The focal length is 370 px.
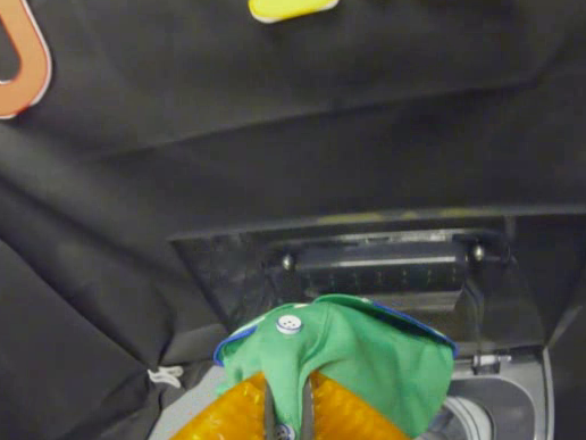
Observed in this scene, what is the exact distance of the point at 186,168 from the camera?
2.037 ft

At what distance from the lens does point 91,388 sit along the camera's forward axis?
2.739ft

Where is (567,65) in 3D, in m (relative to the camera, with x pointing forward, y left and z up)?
(0.407, -0.440, 0.289)

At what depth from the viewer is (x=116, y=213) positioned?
71.0 centimetres

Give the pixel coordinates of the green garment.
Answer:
[368,360]

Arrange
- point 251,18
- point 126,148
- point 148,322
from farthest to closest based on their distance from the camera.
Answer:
point 148,322
point 126,148
point 251,18

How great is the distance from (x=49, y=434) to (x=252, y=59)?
1184 mm

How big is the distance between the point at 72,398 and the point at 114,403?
6.32 inches

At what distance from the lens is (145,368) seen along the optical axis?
104.0cm

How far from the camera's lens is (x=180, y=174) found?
0.63m

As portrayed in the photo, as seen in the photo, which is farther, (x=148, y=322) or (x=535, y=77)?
(x=148, y=322)

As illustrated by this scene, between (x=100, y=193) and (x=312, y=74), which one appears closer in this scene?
(x=312, y=74)

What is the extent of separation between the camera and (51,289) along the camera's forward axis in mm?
773

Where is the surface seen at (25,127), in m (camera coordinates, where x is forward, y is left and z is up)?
(0.549, 0.521, 0.210)

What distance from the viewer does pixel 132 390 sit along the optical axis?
96.9cm

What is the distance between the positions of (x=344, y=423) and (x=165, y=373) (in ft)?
3.58

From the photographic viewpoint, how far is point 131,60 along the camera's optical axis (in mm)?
469

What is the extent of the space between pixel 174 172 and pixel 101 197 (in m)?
0.19
